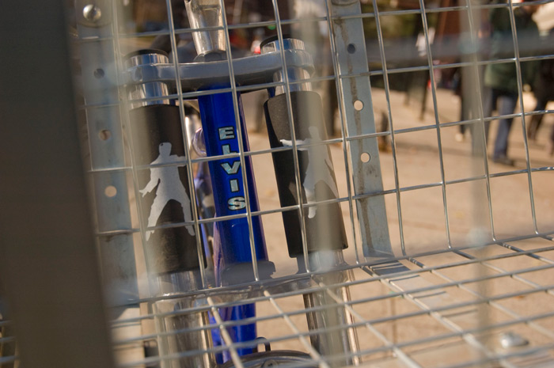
The black cylindrical grip seen at [163, 188] further away than pixel [44, 159]? Write 1 for yes and 0 for no. Answer: 1
Say how far the metal clamp seen at [220, 70] is from the blue bicycle frame tube seen at [231, 204]. [meters] Answer in a sentence. Answer: I'd say 0.124 m.
Report the depth difference of the blue bicycle frame tube seen at [231, 204] with respect to pixel [16, 47]. [meters] Answer in a sentence. Answer: The blue bicycle frame tube seen at [231, 204] sits 0.306 m further back.
So how far is the black cylindrical grip seen at [163, 188] from pixel [16, 47]? [meters] Answer in a sentence. Answer: The distance is about 0.279 m.
What's the range from the camera to the metal clamp seen at [220, 70]? [meters] Tell me briefly. Answer: Depth: 0.729 m.
please estimate depth for pixel [339, 2]
[meters] Answer in a sentence. Answer: It's roughly 0.750 m from the lens.
From this vantage point, how far off is pixel [130, 310]? [meters] Tell me briefly. Answer: Roughly 0.673 m.
Pixel [130, 310] to pixel [44, 159], how far? [meters] Answer in a sentence. Answer: I get 0.261 m.
